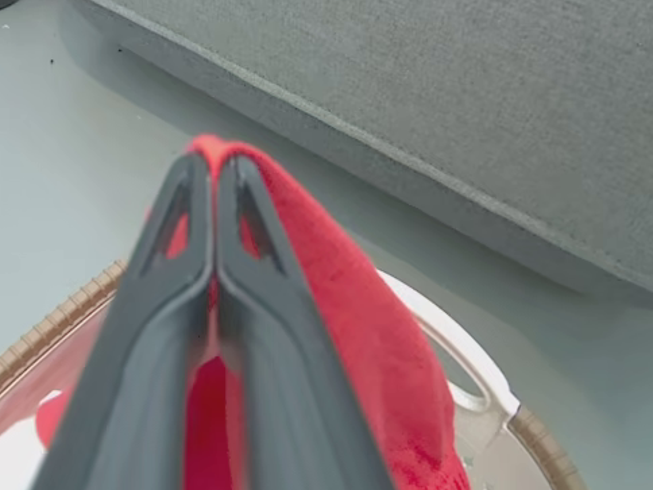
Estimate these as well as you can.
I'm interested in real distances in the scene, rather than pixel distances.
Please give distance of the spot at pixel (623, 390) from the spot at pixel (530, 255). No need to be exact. 125 mm.
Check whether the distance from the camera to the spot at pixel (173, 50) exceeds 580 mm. No.
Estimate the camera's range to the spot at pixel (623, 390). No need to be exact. 491 mm.
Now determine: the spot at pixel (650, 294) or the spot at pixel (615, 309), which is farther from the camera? The spot at pixel (615, 309).
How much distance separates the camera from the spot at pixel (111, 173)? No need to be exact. 512 mm.
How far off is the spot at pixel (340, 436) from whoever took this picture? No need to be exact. 66 mm.
